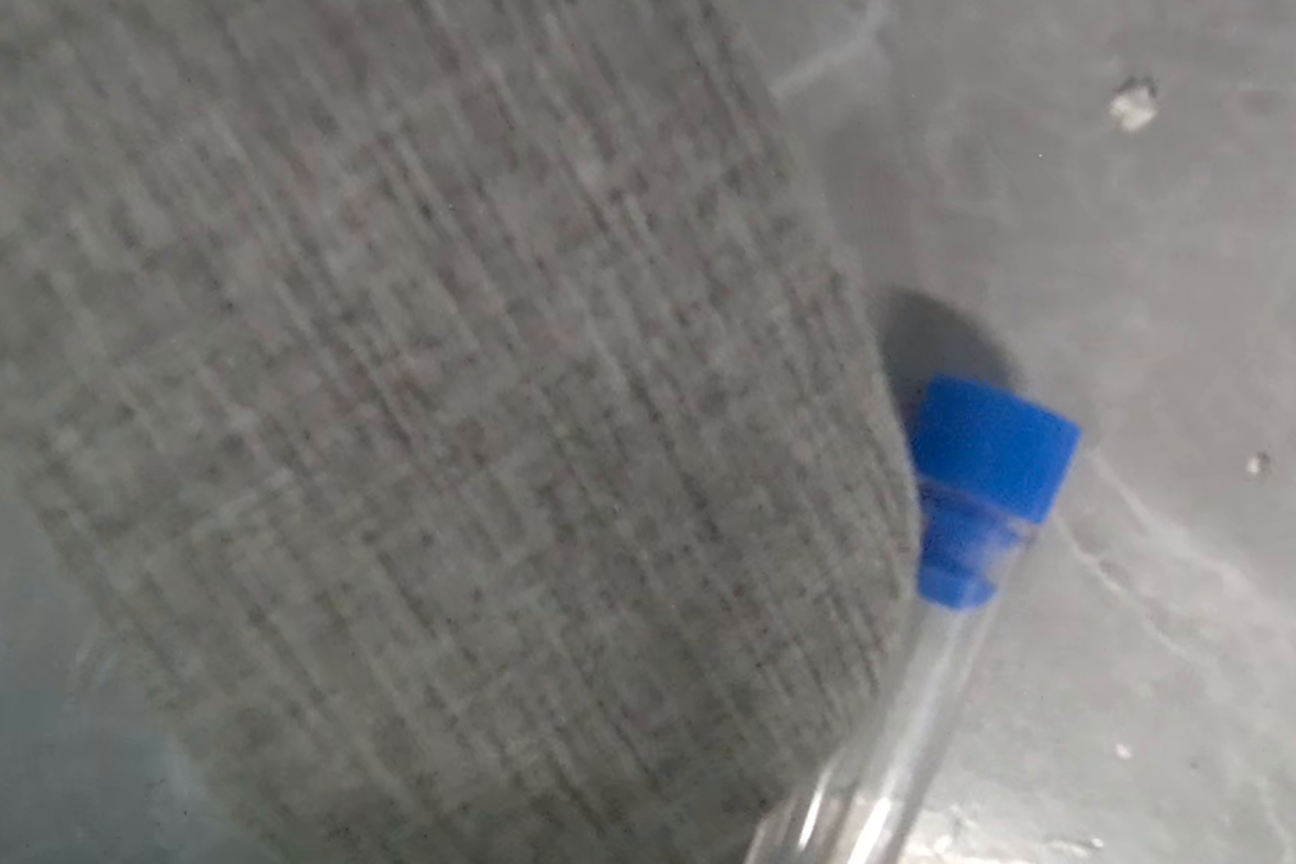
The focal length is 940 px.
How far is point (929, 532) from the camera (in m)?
0.101
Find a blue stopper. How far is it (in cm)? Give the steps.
Pixel: (993, 450)
Edges: (929, 599), (1012, 394)
Size in pixels = √((1012 - 929)² + (599 - 394)²) = 221 px
Actual size ≈ 2.2 cm
Distance from the camera = focal length · actual size / size in pixels = 940 · 2.2 / 221 = 9.4 cm
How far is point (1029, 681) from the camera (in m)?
0.110
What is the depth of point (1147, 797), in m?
0.113
